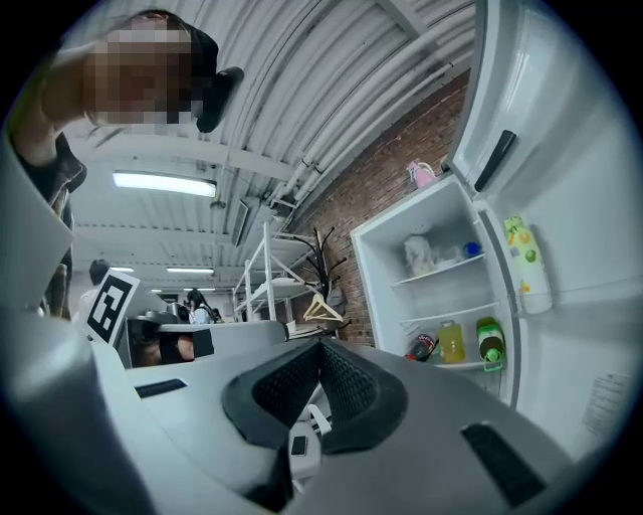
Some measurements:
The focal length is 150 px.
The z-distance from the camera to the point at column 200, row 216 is 2.27 m.
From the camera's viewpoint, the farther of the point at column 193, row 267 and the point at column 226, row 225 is the point at column 193, row 267.
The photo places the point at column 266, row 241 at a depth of 1.30 m.
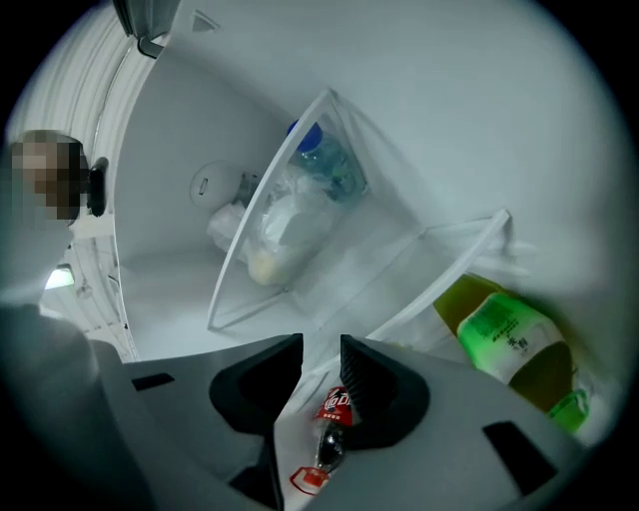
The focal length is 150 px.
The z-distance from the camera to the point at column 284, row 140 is 0.30 m.
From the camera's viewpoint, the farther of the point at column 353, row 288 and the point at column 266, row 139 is the point at column 353, row 288.
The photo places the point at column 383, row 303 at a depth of 0.37 m.
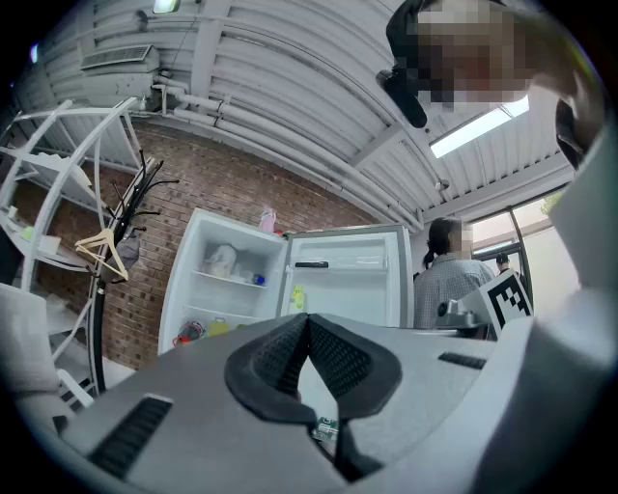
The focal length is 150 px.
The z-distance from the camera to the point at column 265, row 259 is 0.97 m.
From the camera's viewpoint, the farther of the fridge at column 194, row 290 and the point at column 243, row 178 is the point at column 243, row 178.
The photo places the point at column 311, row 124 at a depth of 1.37 m.
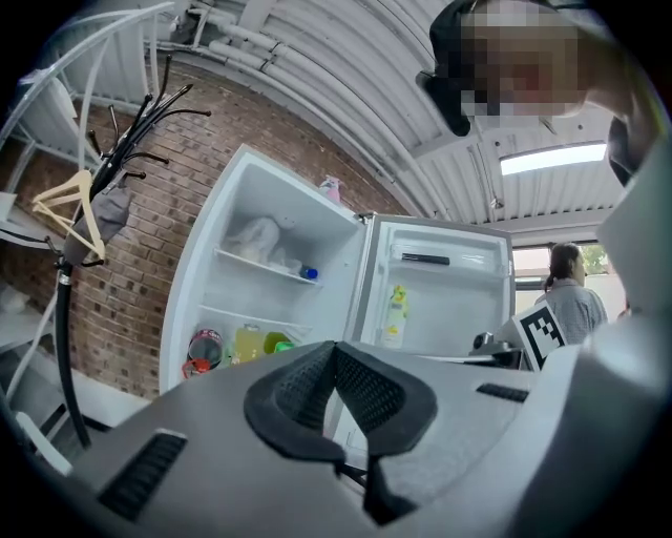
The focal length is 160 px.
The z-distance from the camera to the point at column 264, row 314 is 0.74 m.
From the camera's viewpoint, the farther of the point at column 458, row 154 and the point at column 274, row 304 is the point at column 458, row 154.
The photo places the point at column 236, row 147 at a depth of 0.77 m.
